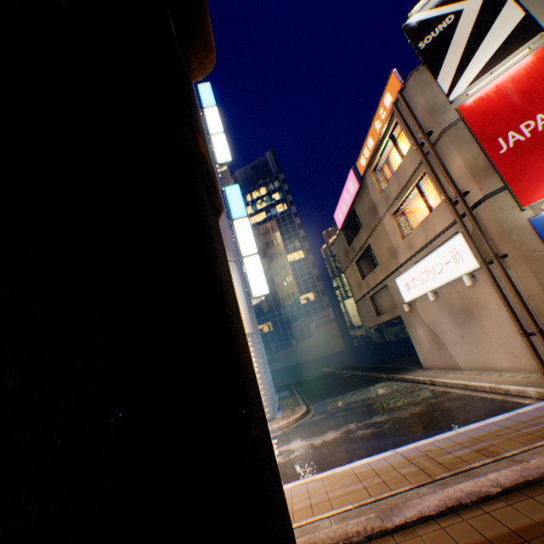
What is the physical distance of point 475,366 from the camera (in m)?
11.7

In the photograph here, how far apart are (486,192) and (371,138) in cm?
744

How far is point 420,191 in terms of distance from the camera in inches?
487

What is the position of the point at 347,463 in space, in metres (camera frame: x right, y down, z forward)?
(1.87, 4.76, 6.75)

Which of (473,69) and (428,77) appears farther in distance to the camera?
(428,77)

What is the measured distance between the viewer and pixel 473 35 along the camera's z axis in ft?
31.2

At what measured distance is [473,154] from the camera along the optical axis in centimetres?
943

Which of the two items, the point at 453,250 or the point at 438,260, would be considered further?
the point at 438,260

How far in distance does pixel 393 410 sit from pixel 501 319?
5111 mm

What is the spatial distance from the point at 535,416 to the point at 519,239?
5323 mm

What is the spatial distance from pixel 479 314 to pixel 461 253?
8.41 feet

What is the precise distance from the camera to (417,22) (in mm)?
10820

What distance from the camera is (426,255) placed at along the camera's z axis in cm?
1324

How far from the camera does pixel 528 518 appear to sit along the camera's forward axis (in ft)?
10.00

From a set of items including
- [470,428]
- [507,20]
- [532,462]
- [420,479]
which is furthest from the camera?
[507,20]

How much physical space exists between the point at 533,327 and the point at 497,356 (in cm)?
269

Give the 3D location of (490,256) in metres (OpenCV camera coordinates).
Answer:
(7.29, -0.52, 9.05)

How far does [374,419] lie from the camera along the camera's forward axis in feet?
31.7

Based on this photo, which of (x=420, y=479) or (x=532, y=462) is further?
(x=420, y=479)

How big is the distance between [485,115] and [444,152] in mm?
1528

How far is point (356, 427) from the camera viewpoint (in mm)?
9398

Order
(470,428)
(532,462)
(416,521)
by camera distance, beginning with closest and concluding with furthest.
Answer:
1. (416,521)
2. (532,462)
3. (470,428)

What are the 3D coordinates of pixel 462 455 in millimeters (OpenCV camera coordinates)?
(3601, 3457, 5133)
